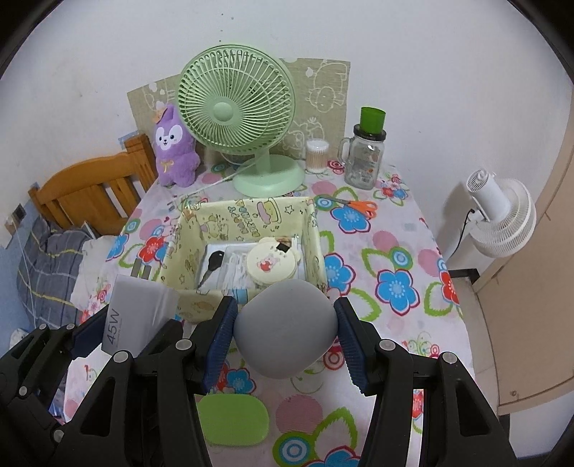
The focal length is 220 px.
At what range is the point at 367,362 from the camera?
2.67 inches

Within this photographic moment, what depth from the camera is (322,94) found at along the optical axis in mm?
440

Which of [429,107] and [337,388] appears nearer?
[337,388]

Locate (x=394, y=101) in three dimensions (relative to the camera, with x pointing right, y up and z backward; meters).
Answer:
(0.281, 0.371, -0.429)

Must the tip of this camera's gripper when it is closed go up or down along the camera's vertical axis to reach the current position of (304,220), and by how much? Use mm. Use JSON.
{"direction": "up", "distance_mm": 75}

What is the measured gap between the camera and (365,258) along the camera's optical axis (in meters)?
0.360

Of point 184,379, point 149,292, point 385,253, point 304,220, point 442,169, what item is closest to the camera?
point 184,379

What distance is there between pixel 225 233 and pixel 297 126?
0.354 meters

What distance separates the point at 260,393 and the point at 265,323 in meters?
0.198

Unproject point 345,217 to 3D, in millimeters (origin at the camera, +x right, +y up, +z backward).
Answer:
(118, 57, -425)

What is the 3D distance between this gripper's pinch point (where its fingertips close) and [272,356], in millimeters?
36

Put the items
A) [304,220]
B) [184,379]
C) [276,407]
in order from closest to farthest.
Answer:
[184,379] < [276,407] < [304,220]

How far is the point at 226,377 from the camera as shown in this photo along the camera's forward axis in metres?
0.246

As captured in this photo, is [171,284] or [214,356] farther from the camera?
[171,284]

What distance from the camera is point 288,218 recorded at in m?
0.336

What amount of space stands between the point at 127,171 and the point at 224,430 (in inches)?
28.74

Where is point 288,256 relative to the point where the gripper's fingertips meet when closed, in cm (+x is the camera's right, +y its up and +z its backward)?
(0.3, 2.1, -19.0)

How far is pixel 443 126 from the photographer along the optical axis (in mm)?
451

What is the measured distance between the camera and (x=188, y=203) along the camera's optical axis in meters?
0.479

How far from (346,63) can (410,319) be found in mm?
545

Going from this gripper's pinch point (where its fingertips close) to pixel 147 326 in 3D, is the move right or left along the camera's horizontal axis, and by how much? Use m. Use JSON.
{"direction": "left", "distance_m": 0.081}

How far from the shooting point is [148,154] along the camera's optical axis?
523mm

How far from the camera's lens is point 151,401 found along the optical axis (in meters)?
0.062

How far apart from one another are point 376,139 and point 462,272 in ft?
4.041

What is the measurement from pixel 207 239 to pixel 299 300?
29.4 cm

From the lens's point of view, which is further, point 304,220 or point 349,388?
point 304,220

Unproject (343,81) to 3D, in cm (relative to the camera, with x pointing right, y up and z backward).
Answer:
(13.8, 39.4, -40.8)
